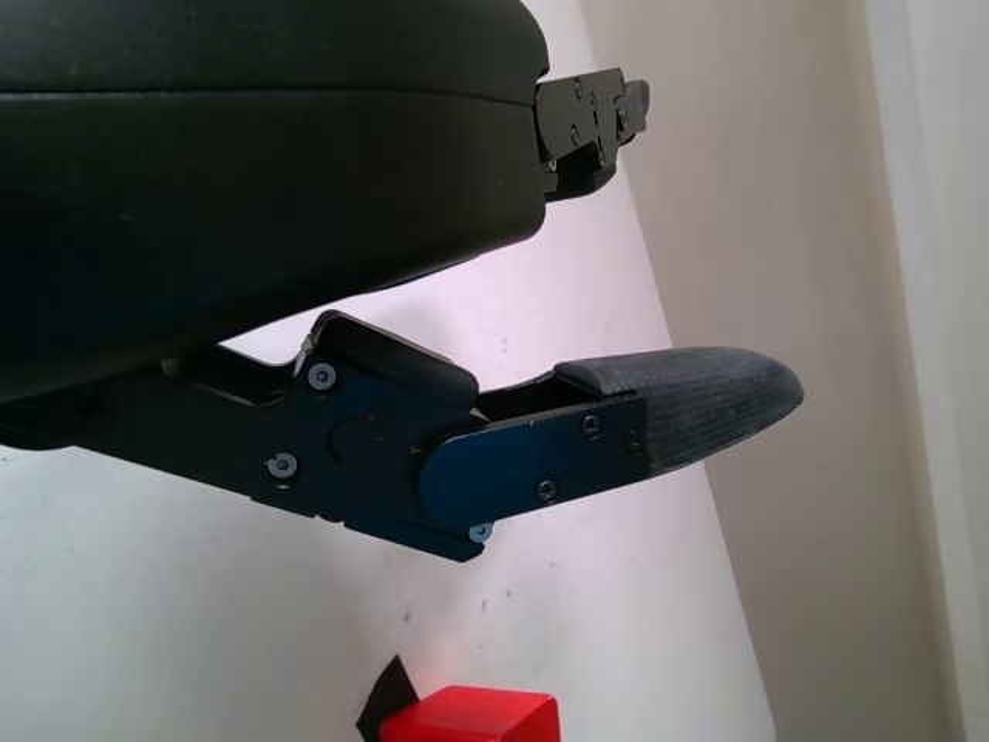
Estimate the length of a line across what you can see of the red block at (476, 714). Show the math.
Real span: about 5.9 cm
Opposite edges: (396, 714), (558, 714)
Apparent span = 558 - 396 = 162 px
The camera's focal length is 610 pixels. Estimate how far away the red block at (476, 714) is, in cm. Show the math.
Distance from the camera = focal length * real span / apparent span = 610 * 5.9 / 162 = 22.2 cm
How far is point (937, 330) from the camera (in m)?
0.452
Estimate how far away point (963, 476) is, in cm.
51.3
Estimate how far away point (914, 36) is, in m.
0.378
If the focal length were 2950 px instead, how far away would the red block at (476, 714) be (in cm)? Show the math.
Distance from the camera = focal length * real span / apparent span = 2950 * 5.9 / 162 = 107.4 cm
